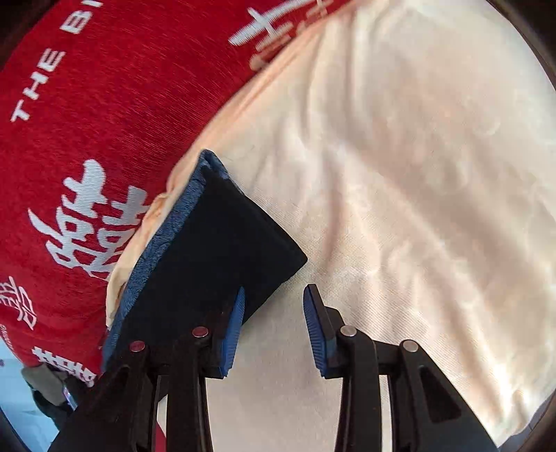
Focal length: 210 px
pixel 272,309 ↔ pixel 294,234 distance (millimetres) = 66
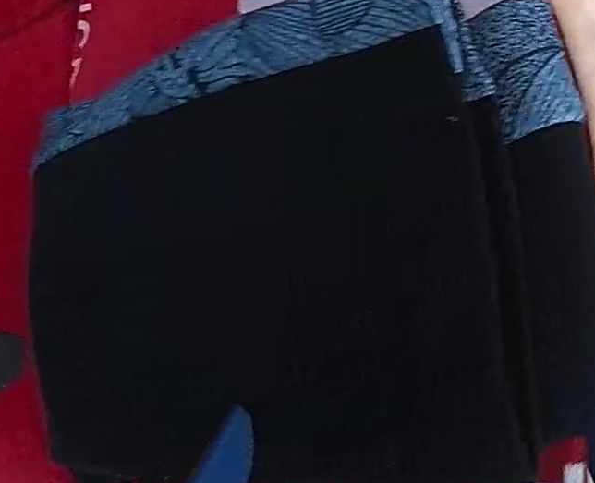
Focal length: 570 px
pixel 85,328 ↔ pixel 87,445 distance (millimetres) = 60
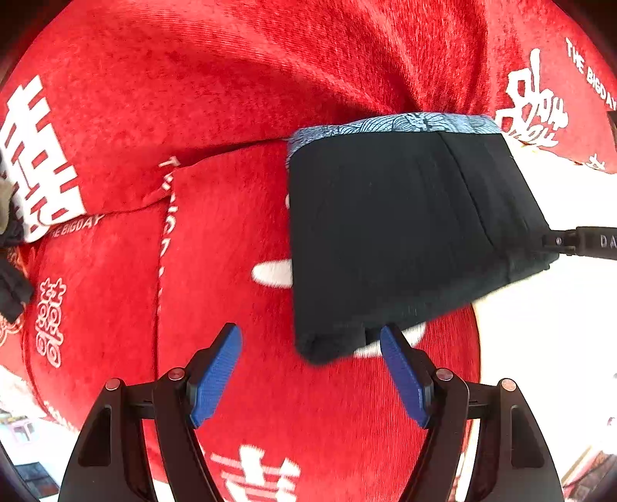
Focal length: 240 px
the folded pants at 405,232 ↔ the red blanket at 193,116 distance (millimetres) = 254
